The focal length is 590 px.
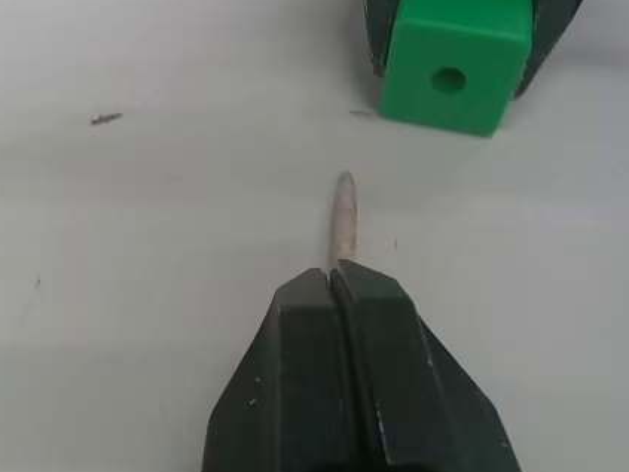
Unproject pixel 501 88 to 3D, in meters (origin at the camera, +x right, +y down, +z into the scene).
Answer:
(0.041, -0.032, 0.129)

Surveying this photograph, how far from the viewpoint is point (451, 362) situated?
0.07m

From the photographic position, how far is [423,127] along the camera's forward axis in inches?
5.58

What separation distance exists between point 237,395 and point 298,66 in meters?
0.10

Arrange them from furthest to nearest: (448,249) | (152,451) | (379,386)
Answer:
(448,249) → (152,451) → (379,386)

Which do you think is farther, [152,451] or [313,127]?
[313,127]

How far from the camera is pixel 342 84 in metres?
0.15

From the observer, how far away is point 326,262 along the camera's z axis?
0.375 ft

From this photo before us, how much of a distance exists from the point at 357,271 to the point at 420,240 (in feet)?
0.11

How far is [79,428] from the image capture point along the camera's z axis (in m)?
0.09

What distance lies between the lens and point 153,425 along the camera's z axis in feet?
0.31

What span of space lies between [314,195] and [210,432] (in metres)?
0.07

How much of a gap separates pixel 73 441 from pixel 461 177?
0.09 meters

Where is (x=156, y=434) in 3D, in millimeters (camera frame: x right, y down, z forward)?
(-25, 32, 93)

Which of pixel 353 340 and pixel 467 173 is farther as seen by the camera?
pixel 467 173

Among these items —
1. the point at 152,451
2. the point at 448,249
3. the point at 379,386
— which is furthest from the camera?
the point at 448,249

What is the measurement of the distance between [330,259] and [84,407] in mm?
52

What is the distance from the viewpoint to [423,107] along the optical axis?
0.14 meters

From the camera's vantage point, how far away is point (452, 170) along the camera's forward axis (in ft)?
0.44

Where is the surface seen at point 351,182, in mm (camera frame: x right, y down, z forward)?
(8, -12, 128)

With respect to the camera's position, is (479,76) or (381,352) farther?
(479,76)

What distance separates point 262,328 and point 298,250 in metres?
0.04

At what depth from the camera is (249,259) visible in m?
0.11
